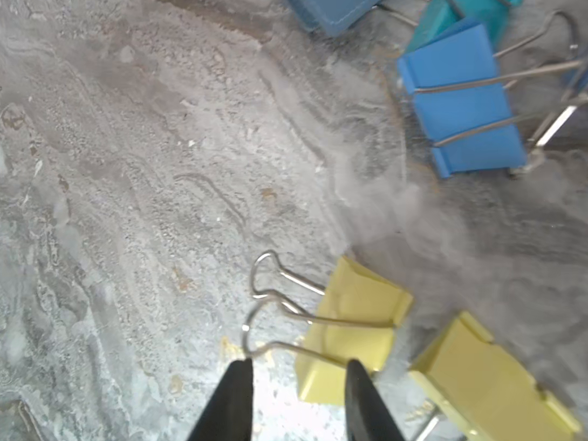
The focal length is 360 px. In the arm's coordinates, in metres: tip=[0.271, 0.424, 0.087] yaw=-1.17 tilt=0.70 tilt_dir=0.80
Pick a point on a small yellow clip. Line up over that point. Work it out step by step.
Small yellow clip: at (354, 335)
Spot straight below the gripper: (337, 335)
Gap right in the picture: about 0.005 m
Gap up in the picture: about -0.001 m
Picture right, in the arm's axes = (cos(yaw), sin(yaw)) = (cos(-1.17), sin(-1.17)) = (0.390, -0.921)
Picture up, in the arm's axes = (-sin(yaw), cos(yaw)) = (0.921, 0.390)
Move = gap right * picture right + gap up * picture up = 0.005 * (0.390, -0.921) + (-0.001) * (0.921, 0.390) = (0.001, -0.005) m
New position = tip + move = (0.271, 0.424) + (0.001, -0.005) = (0.272, 0.419) m
Length of the move = sqrt(0.001^2 + (-0.005)^2) = 0.005 m
Already lined up (within 0.02 m)? 0.005 < 0.02, so yes
